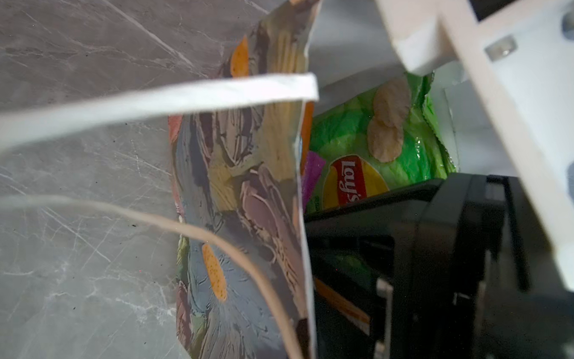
- the surface at 150,0 observed depth (cm): 37
- the surface at 573,107 depth (from camera) (cm): 7
- distance from camera to the surface at 480,31 (cm): 6
